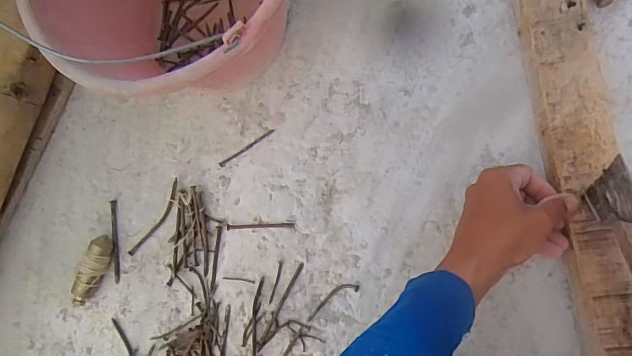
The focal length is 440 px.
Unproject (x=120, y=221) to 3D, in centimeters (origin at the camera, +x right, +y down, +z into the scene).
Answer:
(-22.8, 5.1, 50.6)

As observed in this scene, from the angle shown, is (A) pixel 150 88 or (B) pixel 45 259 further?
(B) pixel 45 259

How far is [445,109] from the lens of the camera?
18.27 inches

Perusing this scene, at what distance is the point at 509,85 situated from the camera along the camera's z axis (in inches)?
18.10

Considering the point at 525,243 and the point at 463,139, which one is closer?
the point at 525,243

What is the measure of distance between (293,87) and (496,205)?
0.250 m

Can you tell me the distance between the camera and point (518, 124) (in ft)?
1.485

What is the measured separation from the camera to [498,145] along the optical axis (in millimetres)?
455

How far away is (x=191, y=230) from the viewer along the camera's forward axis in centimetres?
49.1

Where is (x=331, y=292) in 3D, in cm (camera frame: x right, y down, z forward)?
(1.7, 12.2, 46.5)

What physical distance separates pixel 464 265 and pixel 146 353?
1.189 feet

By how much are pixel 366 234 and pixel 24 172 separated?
413mm

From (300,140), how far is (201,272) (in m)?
0.185

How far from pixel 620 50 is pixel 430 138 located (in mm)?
209

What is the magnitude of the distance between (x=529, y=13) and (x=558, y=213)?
0.651 feet

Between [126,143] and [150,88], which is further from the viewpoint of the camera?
[126,143]

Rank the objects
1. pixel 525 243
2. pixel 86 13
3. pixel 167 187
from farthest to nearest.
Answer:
pixel 167 187, pixel 86 13, pixel 525 243

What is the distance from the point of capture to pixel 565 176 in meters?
0.410

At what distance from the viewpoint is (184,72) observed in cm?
34.2

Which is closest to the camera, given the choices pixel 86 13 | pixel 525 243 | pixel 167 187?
pixel 525 243

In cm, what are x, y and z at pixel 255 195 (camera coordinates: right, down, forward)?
(-6.8, 2.0, 48.6)

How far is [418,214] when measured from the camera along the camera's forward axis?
0.457 m

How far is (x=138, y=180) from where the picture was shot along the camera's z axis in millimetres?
510
